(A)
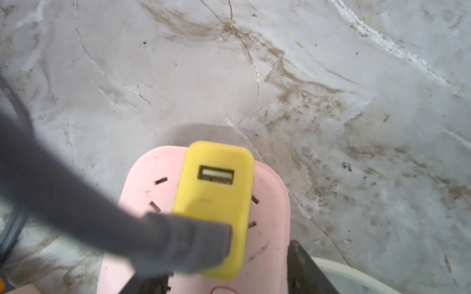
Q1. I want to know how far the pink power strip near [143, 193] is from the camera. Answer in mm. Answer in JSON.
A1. {"value_mm": 119}

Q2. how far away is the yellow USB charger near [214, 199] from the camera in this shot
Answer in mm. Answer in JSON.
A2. {"value_mm": 70}

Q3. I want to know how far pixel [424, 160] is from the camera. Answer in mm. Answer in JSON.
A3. {"value_mm": 153}

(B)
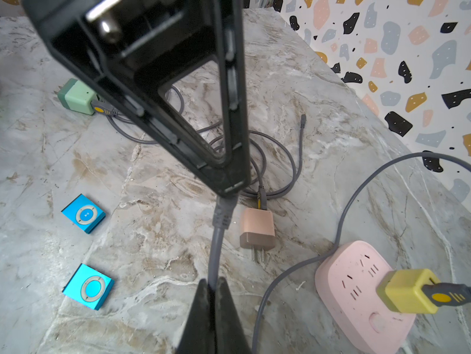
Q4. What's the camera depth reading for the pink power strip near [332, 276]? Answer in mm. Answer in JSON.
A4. {"value_mm": 253}

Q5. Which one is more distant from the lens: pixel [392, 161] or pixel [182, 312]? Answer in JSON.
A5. {"value": "pixel [392, 161]"}

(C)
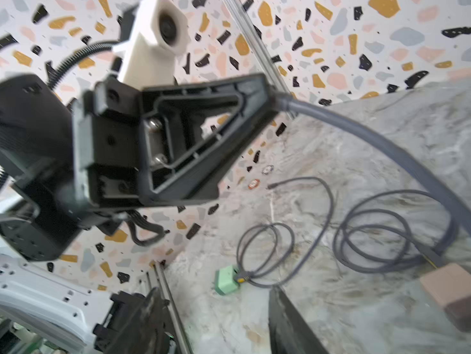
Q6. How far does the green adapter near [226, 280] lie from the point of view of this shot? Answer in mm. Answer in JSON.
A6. {"value_mm": 419}

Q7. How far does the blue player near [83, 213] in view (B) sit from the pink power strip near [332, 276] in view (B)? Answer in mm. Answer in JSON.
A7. {"value_mm": 305}

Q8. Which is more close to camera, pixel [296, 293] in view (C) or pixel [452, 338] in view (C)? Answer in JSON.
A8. {"value": "pixel [452, 338] in view (C)"}

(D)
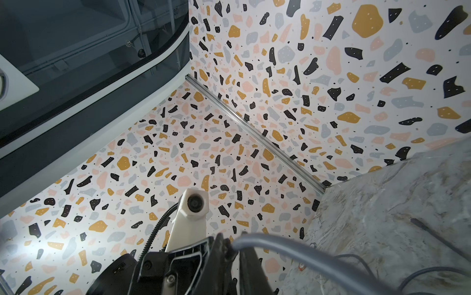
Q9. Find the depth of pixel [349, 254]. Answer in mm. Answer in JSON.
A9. {"value_mm": 431}

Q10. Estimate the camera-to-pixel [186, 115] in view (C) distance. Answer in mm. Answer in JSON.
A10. {"value_mm": 136}

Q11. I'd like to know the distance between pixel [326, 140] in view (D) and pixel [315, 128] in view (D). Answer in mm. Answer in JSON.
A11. {"value_mm": 61}

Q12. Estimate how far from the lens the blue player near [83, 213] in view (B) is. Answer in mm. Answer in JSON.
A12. {"value_mm": 215}

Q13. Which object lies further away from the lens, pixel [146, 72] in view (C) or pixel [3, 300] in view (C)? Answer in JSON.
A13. {"value": "pixel [3, 300] in view (C)"}

